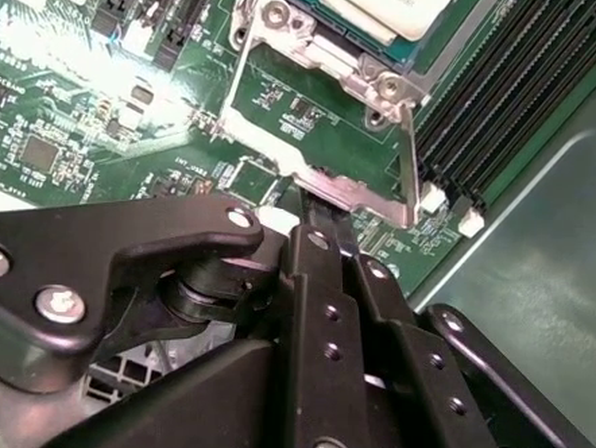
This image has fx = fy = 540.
(1) which one is more distant the spot at pixel (399, 343) or the spot at pixel (449, 445)
1. the spot at pixel (399, 343)
2. the spot at pixel (449, 445)
Solution: 1
(2) How much further from the lens than the spot at pixel (374, 300) is the spot at pixel (216, 162)?
1. 0.09m
2. 0.18m
Solution: 1
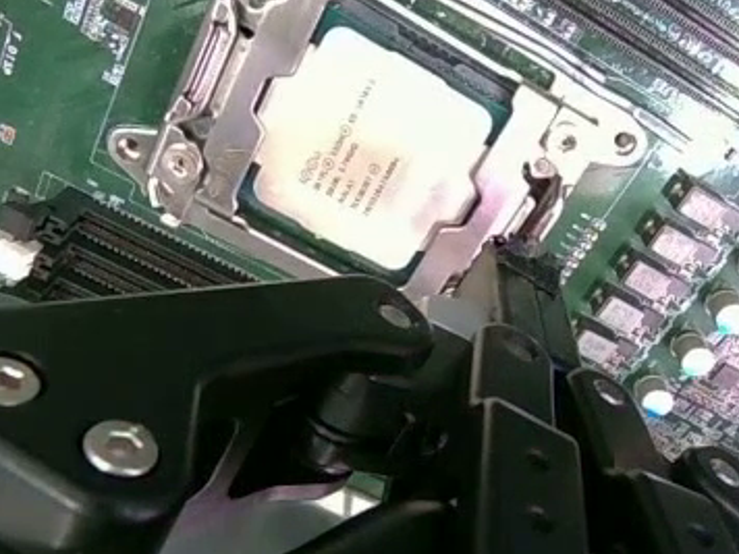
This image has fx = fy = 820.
(3) which one is more distant the spot at pixel (98, 204) or the spot at pixel (619, 416)
1. the spot at pixel (98, 204)
2. the spot at pixel (619, 416)
Solution: 1
(4) How much further from the lens than the spot at pixel (530, 407) is the spot at pixel (77, 202)?
1. 0.16m
2. 0.09m
3. 0.29m
Solution: 2
